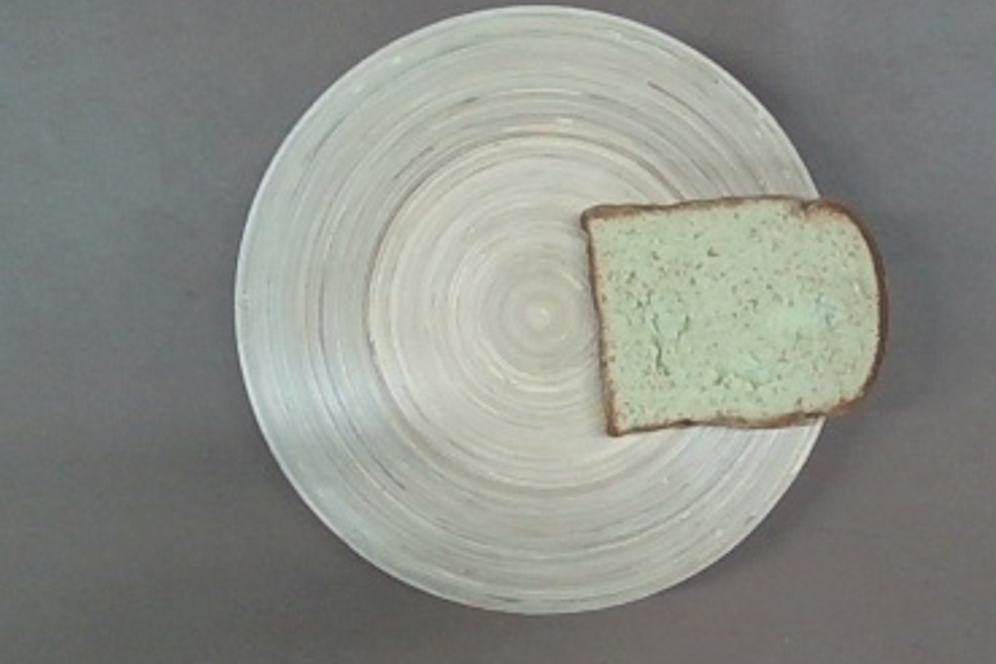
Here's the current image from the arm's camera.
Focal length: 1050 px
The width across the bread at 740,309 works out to 14.0 cm.
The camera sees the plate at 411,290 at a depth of 54.5 cm.
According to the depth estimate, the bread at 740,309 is 50.0 cm from the camera.
